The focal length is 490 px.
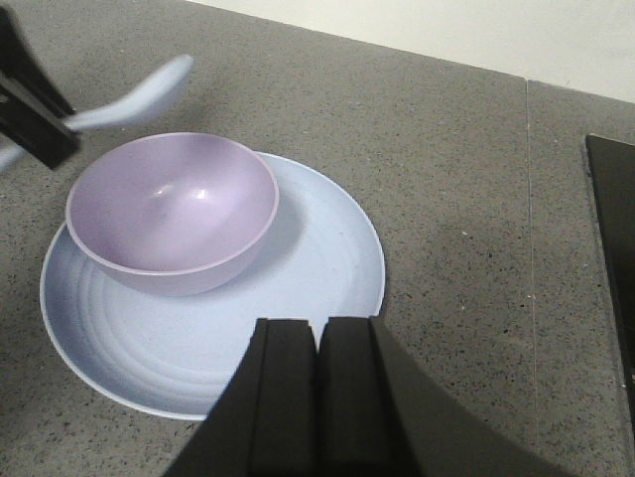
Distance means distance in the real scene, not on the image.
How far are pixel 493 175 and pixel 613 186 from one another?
0.111 meters

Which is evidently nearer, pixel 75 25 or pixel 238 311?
pixel 238 311

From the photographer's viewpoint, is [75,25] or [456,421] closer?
[456,421]

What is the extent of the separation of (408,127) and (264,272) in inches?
9.53

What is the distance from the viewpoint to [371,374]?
9.4 cm

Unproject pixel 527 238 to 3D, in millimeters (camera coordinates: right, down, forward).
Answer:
(174, 12, 411)

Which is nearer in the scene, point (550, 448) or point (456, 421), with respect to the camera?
point (456, 421)

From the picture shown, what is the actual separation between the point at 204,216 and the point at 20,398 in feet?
0.531

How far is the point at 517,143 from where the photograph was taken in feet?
1.652

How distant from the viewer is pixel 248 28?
0.620 metres

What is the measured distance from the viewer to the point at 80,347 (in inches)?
11.28

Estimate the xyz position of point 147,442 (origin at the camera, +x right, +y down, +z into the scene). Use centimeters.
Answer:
(-9.3, 11.9, 27.0)

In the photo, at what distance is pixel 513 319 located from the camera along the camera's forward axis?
353 millimetres

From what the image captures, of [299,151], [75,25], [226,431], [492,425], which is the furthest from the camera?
[75,25]

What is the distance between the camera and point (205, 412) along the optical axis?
263mm

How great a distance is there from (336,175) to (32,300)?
25.2 centimetres

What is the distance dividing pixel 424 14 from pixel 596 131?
234 mm

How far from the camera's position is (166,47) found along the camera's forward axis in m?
0.566

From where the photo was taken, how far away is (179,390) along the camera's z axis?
0.281 meters

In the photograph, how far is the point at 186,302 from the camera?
1.062 ft

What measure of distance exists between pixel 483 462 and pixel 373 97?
503mm

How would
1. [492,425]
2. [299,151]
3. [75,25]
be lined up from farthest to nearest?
[75,25]
[299,151]
[492,425]

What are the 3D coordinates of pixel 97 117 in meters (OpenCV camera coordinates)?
(-0.122, -0.059, 0.275)
